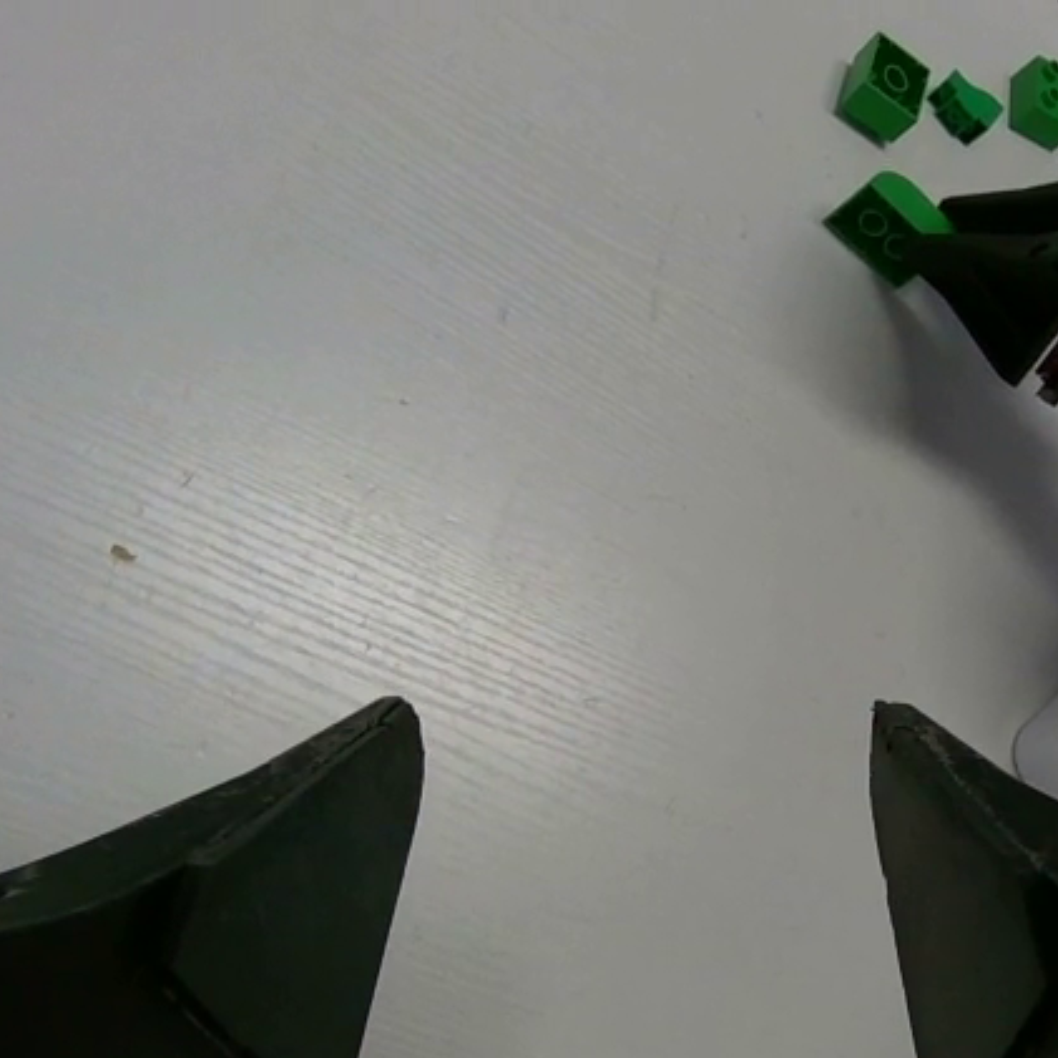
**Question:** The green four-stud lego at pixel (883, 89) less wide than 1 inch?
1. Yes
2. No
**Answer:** 2

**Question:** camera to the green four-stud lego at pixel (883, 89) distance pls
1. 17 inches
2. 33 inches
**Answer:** 1

